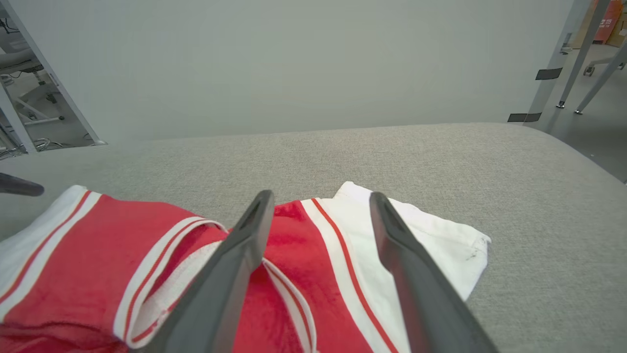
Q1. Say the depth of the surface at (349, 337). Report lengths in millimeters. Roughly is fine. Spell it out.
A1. One hundred thirty-three millimetres.

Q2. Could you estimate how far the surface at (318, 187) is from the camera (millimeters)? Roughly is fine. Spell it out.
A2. Two hundred fifty-eight millimetres.

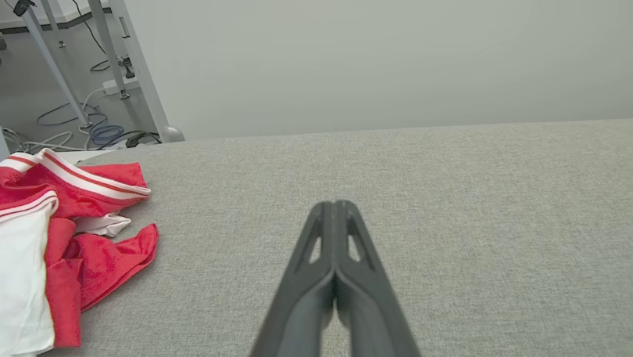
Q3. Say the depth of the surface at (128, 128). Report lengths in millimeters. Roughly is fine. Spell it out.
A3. One thousand three hundred fifty-three millimetres.

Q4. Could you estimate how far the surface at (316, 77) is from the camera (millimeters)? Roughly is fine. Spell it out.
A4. Six hundred sixty-nine millimetres.

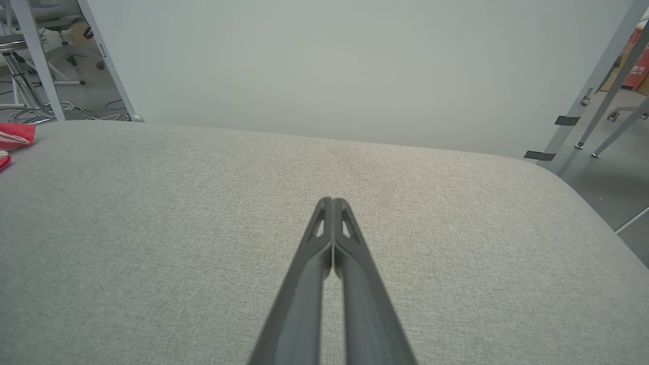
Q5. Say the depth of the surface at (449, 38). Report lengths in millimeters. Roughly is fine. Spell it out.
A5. Four hundred eighty-nine millimetres.

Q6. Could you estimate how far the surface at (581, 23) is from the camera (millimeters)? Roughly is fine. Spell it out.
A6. Four hundred twenty-three millimetres.

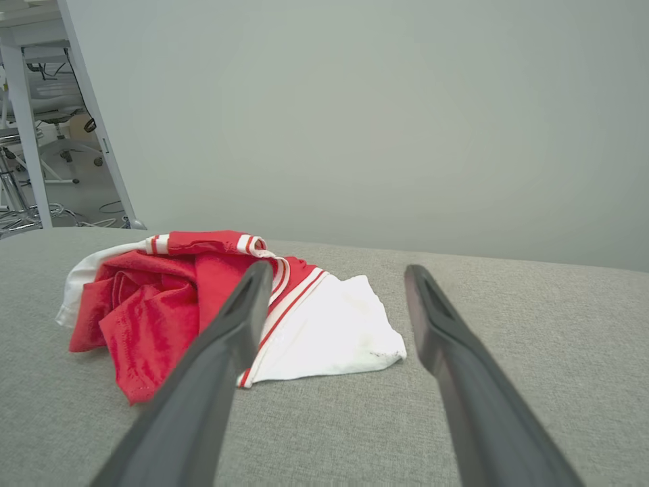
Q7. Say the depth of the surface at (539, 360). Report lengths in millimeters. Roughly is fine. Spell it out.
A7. Two hundred sixty-five millimetres.

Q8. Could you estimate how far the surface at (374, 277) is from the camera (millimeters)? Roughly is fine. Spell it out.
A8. Three hundred eighty-one millimetres.

